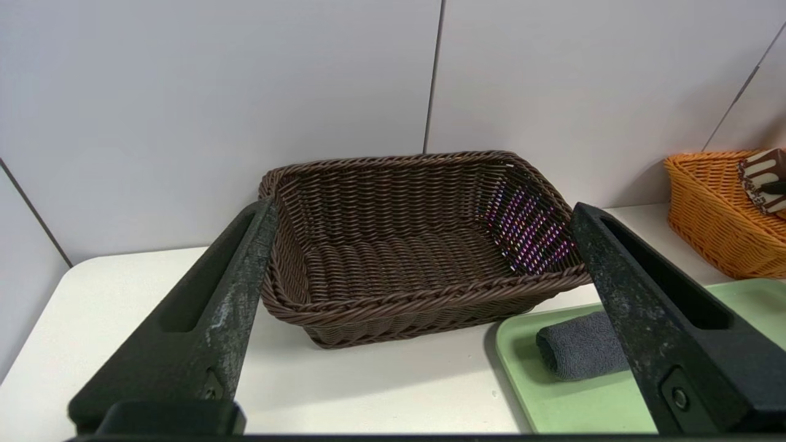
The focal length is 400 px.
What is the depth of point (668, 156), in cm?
53.4
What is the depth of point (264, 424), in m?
0.316
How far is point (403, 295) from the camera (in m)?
0.300
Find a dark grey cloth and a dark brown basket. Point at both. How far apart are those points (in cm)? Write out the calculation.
Dark grey cloth: pixel (582, 353), depth: about 33.2 cm
Dark brown basket: pixel (424, 247), depth: about 47.0 cm
Gap in the image plane: about 14.7 cm
Depth gap = 47.0 - 33.2 = 13.8 cm
Total distance = sqrt(gap in the image plane^2 + depth gap^2) = sqrt(14.7^2 + 13.8^2) = 20.2 cm
